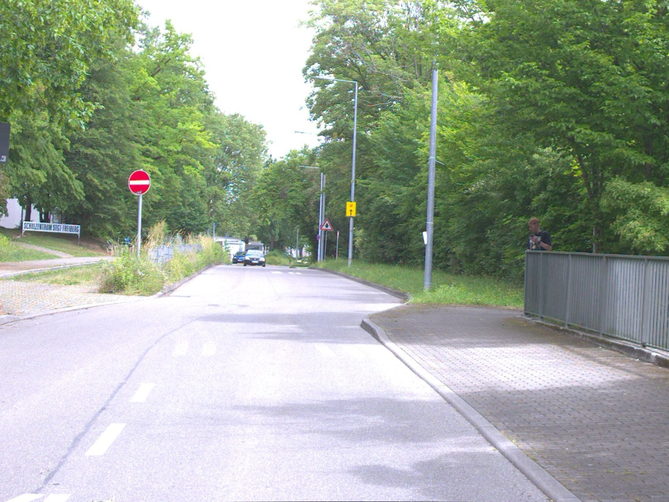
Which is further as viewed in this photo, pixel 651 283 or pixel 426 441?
pixel 651 283

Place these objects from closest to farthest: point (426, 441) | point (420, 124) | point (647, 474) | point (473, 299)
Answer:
point (647, 474), point (426, 441), point (473, 299), point (420, 124)

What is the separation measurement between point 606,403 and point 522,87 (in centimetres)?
783

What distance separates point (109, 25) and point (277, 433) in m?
11.1

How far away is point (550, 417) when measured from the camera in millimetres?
11729

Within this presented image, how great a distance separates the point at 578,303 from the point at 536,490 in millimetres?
12372

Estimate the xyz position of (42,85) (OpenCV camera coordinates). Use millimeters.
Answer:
(-3891, -2188, 19063)

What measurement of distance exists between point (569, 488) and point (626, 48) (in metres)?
12.4

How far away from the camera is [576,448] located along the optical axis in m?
10.3

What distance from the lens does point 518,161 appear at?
3300 centimetres

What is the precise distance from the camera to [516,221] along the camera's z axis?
3462 cm

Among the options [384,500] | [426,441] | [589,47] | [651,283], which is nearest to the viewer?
[384,500]

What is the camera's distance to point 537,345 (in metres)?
19.0

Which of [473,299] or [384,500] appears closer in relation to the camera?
[384,500]

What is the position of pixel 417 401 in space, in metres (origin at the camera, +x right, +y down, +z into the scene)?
(0.76, 1.36, 12.99)

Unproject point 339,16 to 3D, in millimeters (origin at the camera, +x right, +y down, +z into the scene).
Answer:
(219, -10199, 62597)

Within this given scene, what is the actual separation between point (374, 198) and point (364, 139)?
11.7ft

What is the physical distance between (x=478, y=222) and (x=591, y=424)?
95.4ft

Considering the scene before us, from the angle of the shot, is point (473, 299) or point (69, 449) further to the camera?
point (473, 299)

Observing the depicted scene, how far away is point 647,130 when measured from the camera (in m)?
20.1

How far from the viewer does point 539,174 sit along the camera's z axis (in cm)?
3220

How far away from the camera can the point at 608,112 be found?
21405mm

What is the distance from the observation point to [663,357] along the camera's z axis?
15.9 meters
